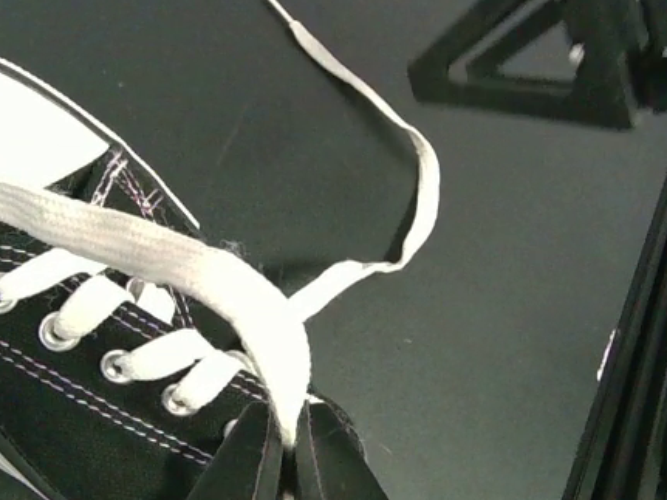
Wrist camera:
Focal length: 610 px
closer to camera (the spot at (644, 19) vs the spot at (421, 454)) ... the spot at (644, 19)
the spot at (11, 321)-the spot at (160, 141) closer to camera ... the spot at (11, 321)
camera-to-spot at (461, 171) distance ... 33.4 centimetres
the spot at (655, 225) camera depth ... 47.0 centimetres
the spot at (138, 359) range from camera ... 14.0 centimetres
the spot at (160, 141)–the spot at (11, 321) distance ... 10.5 centimetres
